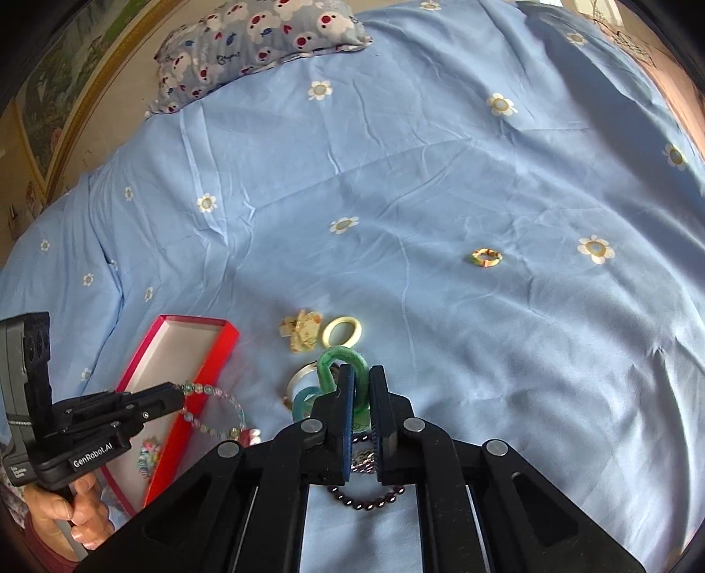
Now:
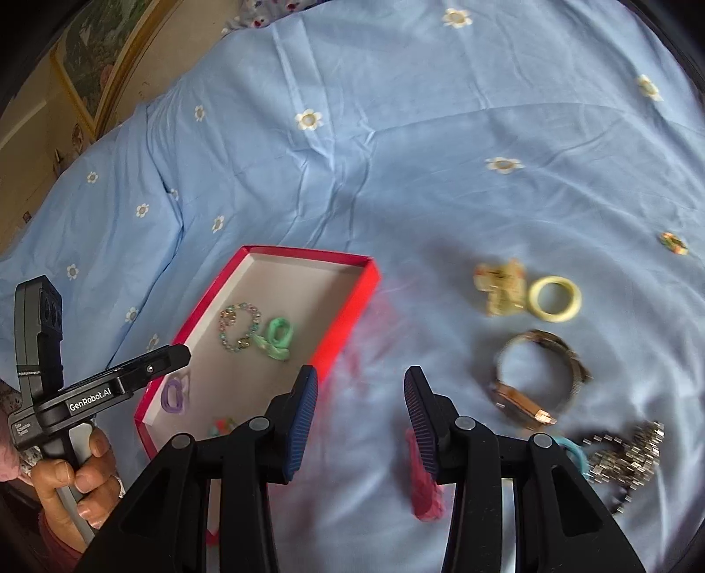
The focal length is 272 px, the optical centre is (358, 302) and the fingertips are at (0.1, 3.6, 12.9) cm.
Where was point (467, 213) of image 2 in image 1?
[295, 277]
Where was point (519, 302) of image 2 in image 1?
[309, 341]
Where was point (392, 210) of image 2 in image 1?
[253, 280]
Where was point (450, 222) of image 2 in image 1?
[282, 286]
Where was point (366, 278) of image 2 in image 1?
[224, 335]
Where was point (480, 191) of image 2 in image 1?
[315, 255]
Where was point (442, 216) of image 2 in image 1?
[281, 281]
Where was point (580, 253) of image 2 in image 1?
[365, 294]
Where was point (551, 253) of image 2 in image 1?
[342, 299]
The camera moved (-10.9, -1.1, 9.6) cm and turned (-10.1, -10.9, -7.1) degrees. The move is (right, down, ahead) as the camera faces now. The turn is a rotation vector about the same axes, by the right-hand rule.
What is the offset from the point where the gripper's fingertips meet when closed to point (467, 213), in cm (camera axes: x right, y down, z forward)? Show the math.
Same point in image 1: (295, 277)
Lens distortion: too large to triangulate
Estimated depth ≈ 23.2 cm
Right of the camera ≈ 10.3 cm
Down from the camera ≈ -8.4 cm
From the fingertips = (right, down, depth) − fingertips = (10.3, -8.4, 23.2) − (0.1, 3.6, 12.9) = (10.2, -12.0, 10.3) cm
Between the fingers? no
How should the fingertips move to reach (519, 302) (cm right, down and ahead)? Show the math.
Same point in image 1: (309, 341)
Lens distortion: too large to triangulate
Estimated depth ≈ 16.8 cm
Right of the camera ≈ 11.4 cm
Down from the camera ≈ 0.0 cm
From the fingertips = (right, down, depth) − fingertips = (11.4, 0.0, 16.8) − (0.1, 3.6, 12.9) = (11.3, -3.6, 3.9) cm
Between the fingers? no
